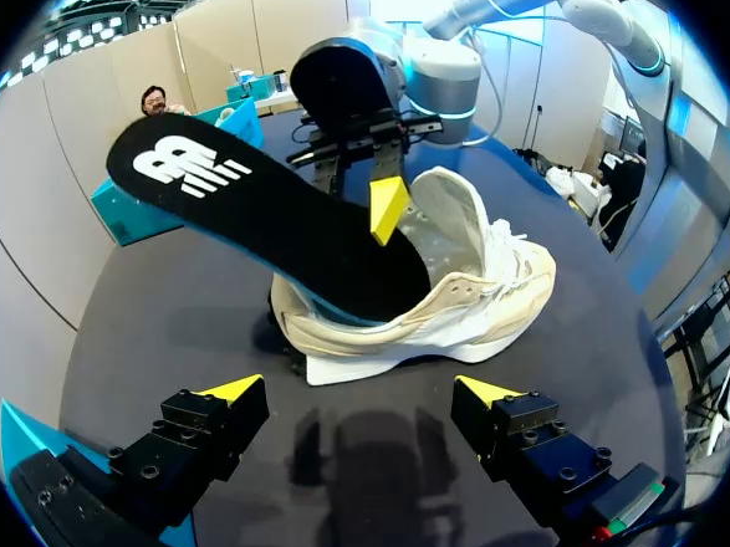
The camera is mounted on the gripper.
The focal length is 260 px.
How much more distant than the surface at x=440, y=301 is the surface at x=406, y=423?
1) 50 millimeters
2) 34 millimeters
2
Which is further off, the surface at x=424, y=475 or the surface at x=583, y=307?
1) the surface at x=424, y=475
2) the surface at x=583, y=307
2
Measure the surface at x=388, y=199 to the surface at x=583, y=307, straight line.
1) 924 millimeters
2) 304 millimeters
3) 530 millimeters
2
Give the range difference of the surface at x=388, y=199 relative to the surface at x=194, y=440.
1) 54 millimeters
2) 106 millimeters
2
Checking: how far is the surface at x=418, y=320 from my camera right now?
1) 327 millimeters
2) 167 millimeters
2
